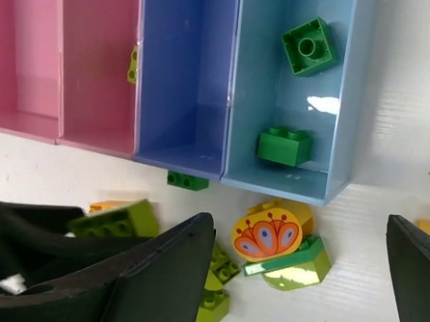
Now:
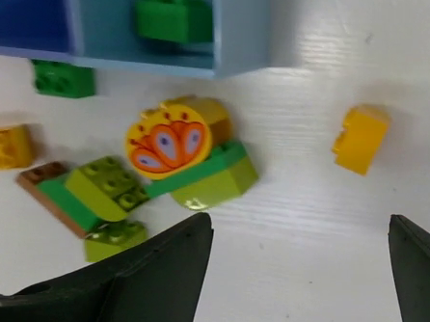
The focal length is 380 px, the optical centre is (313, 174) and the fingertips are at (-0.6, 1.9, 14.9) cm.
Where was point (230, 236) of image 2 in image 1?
[302, 312]
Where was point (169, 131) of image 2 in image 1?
[269, 227]
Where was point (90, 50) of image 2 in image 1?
[230, 171]
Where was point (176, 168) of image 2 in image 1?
[271, 255]
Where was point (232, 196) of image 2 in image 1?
[313, 281]
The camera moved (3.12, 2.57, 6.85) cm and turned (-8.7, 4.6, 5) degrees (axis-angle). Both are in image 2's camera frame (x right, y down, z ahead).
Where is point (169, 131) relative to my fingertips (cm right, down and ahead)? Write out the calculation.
Same point in image 1: (269, 227)
Lens distortion: small
Without the rotation = (269, 227) rotated by (8.7, -4.6, -5) degrees = (241, 174)
Parallax in x = 241 − 169 = 72 px
Pixels from centre = 241 − 313 = -72 px
Depth = (focal length × move right − pixels from centre × move ahead) ÷ parallax = (380 × 3.12 − (-72) × 6.85) ÷ 72 = (1185.6 − (-493.2)) ÷ 72 = 1678.8 ÷ 72 = 23.3 cm
Right of the camera = (x − centre x) × depth ÷ focal length = (169 − 313) × 23.3 ÷ 380 = -8.8 cm
Down from the camera = (y − centre y) × depth ÷ focal length = (131 − 174) × 23.3 ÷ 380 = -2.6 cm
From the fingertips = (right, down, depth) − fingertips = (-8.8, -2.6, 23.3) − (-0.6, 1.9, 14.9) = (-8.2, -4.5, 8.4) cm
Between the fingers? no
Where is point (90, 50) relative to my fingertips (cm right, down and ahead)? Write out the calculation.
Same point in image 1: (230, 171)
Lens distortion: small
Without the rotation = (230, 171) rotated by (8.7, -4.6, -5) degrees = (194, 121)
Parallax in x = 194 − 90 = 104 px
Pixels from centre = 194 − 313 = -119 px
Depth = (focal length × move right − pixels from centre × move ahead) ÷ parallax = (380 × 3.12 − (-119) × 6.85) ÷ 104 = (1185.6 − (-815.15)) ÷ 104 = 2000.75 ÷ 104 = 19.2 cm
Right of the camera ≈ -11.4 cm
Down from the camera ≈ -6.4 cm
From the fingertips = (right, down, depth) − fingertips = (-11.4, -6.4, 19.2) − (-0.6, 1.9, 14.9) = (-10.8, -8.3, 4.3) cm
Between the fingers? no
